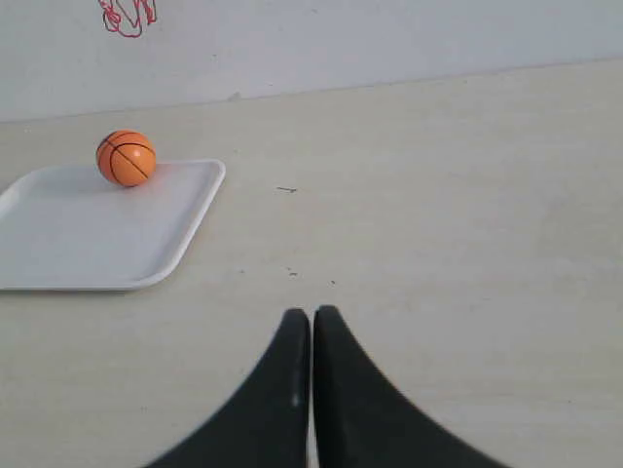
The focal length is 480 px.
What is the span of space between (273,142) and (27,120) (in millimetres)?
435

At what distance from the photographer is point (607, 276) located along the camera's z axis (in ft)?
1.080

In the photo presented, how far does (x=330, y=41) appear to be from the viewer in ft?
2.077

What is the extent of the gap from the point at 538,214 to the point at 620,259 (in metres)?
0.069

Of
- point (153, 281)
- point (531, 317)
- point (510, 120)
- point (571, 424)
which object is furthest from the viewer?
point (510, 120)

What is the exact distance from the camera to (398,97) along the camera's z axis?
617 millimetres

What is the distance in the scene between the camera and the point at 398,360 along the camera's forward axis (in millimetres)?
298

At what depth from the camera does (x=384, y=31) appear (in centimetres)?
62.0

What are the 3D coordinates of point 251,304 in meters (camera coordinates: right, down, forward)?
(-0.043, 0.067, 0.355)

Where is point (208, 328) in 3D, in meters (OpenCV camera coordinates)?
(-0.072, 0.081, 0.342)

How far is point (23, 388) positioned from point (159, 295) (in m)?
0.105

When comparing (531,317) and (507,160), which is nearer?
(531,317)

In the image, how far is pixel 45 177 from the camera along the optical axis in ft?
1.853

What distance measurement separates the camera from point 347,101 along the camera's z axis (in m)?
0.630

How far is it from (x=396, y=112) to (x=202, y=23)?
0.926 feet

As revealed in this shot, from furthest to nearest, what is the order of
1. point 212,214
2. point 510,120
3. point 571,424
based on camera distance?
point 510,120, point 212,214, point 571,424

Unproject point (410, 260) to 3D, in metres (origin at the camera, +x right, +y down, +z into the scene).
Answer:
(0.077, 0.035, 0.369)

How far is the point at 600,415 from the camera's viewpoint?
255 mm

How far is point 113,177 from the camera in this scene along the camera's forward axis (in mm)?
503

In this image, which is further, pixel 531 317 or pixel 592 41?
pixel 592 41

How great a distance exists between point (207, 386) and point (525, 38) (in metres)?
0.563

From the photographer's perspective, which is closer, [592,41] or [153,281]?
[153,281]

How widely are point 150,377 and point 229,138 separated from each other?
0.345 meters
